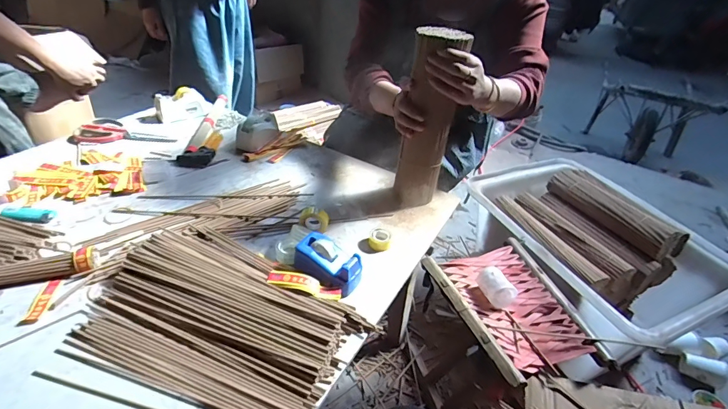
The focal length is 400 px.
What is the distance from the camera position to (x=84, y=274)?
0.563 m

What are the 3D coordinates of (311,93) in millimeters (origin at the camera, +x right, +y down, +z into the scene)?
(-290, -616, 2212)

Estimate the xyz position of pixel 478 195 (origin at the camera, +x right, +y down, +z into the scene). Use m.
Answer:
(0.306, -0.024, 1.062)

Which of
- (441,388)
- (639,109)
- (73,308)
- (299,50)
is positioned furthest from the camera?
(639,109)

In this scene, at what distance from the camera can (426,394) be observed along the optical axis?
905 mm

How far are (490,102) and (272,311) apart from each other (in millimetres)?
520

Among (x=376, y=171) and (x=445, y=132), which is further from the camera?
(x=376, y=171)

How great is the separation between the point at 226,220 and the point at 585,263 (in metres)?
0.760

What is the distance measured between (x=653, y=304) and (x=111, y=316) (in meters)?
1.184

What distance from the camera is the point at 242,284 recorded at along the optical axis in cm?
55.1

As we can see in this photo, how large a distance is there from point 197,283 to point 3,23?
0.948 meters

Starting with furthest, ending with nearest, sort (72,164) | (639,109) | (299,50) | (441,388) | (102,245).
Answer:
1. (639,109)
2. (299,50)
3. (441,388)
4. (72,164)
5. (102,245)

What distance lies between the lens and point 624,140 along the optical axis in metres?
2.431

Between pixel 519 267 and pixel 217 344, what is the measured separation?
0.614 metres

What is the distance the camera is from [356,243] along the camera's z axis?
0.681 m

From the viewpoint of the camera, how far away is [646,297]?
1.023 metres

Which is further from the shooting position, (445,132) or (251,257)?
(445,132)

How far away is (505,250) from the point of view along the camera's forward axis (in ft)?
2.910

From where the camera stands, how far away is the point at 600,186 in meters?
1.058

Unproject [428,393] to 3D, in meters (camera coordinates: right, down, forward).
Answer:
(0.146, 0.430, 0.906)

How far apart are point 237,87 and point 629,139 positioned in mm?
2239

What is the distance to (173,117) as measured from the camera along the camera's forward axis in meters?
0.957

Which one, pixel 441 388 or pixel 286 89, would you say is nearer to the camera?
pixel 441 388
